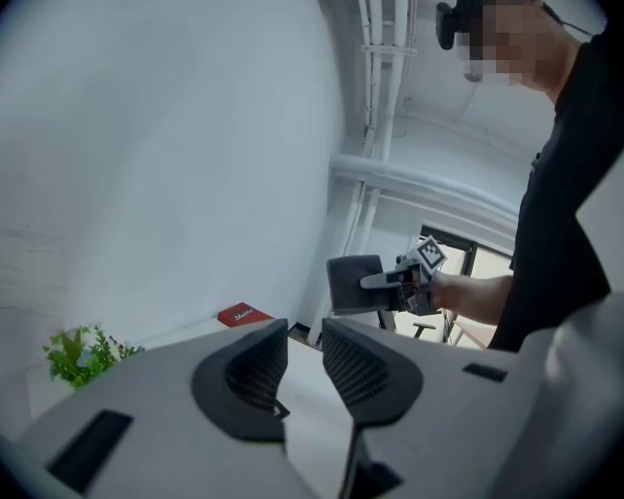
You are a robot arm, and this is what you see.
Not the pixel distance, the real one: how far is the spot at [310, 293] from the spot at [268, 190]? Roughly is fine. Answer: They're about 60 in apart.
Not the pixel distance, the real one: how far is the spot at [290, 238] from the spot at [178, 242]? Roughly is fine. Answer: They're about 31 in apart.
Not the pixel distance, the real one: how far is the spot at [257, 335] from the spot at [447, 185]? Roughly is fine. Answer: They're about 72 in apart.
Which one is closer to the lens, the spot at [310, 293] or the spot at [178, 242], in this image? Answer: The closer one is the spot at [178, 242].
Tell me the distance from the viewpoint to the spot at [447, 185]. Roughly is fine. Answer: Depth: 48 in.
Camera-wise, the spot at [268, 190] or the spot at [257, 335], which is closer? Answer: Looks like the spot at [257, 335].
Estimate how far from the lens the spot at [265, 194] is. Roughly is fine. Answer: About 29 in.
